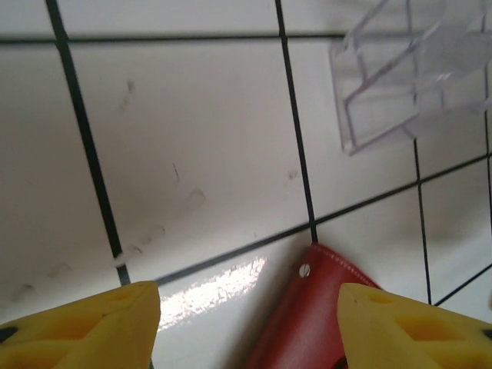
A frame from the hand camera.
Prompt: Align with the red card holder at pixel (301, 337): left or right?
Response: right

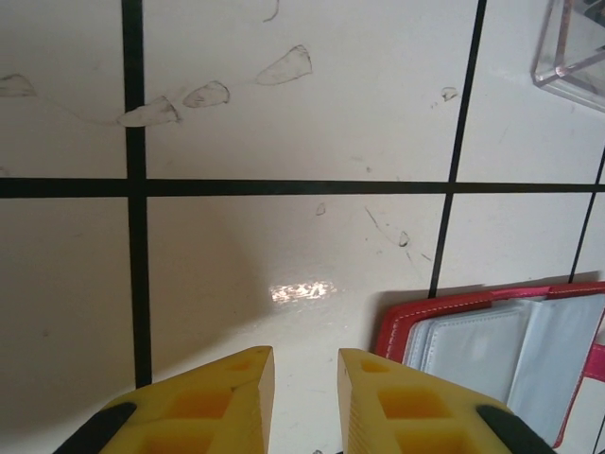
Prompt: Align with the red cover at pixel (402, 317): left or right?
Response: right

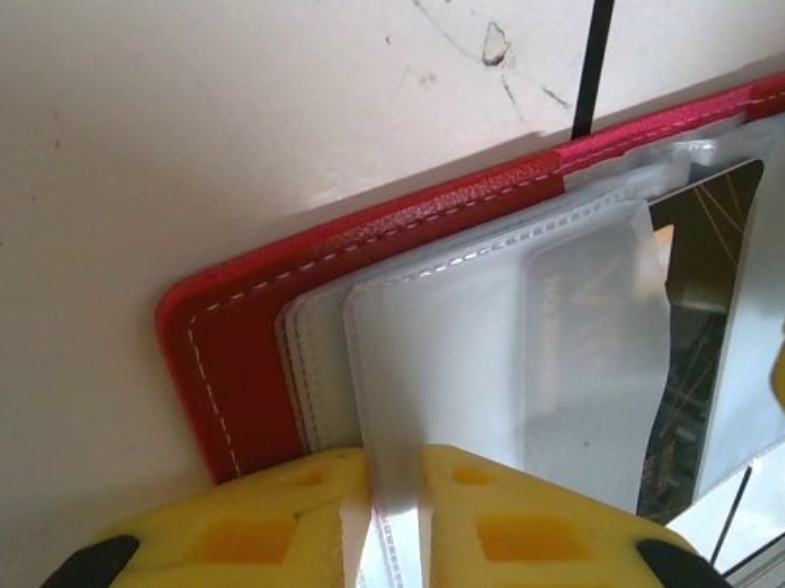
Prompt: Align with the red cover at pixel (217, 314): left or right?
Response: left

